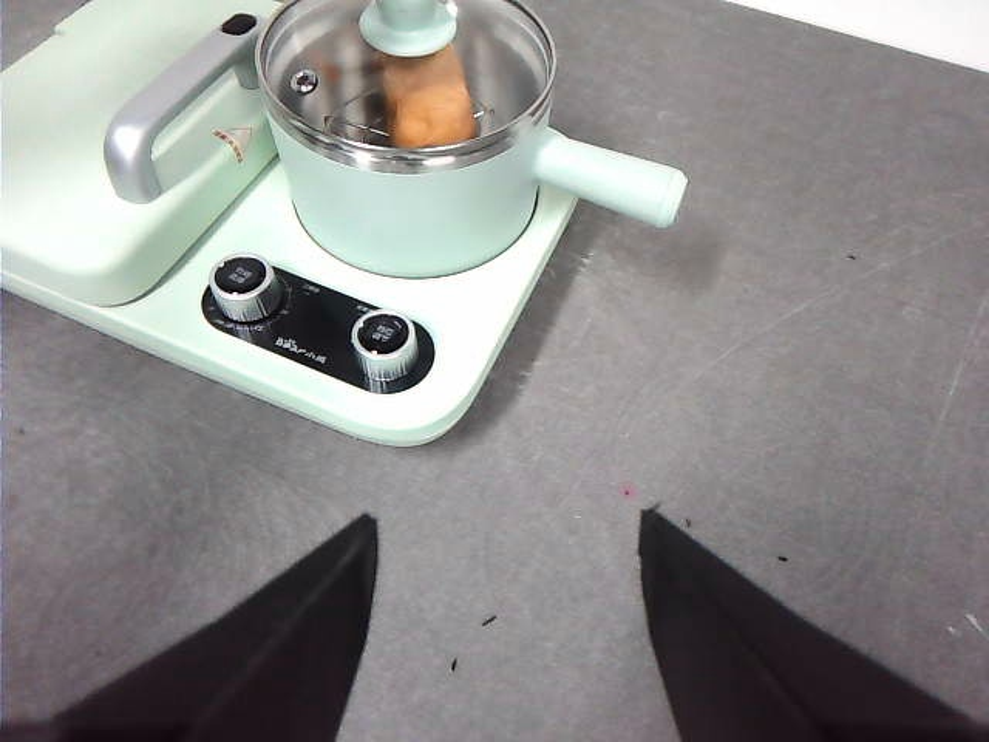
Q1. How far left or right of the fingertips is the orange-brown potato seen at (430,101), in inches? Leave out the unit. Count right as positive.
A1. -1.6

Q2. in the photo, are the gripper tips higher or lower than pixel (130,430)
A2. Lower

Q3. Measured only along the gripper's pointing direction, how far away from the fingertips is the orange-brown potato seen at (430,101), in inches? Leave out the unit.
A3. 11.3

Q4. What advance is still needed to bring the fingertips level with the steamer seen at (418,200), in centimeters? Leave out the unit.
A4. 25.3

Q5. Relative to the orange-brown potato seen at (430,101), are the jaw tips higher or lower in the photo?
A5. Lower

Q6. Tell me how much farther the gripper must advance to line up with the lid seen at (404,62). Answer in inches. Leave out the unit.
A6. 11.3

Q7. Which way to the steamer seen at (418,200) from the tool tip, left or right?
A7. left

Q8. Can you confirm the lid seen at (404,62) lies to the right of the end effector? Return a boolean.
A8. False

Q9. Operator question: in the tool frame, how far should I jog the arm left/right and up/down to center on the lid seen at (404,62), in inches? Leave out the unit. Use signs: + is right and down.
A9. -2.1, -3.5

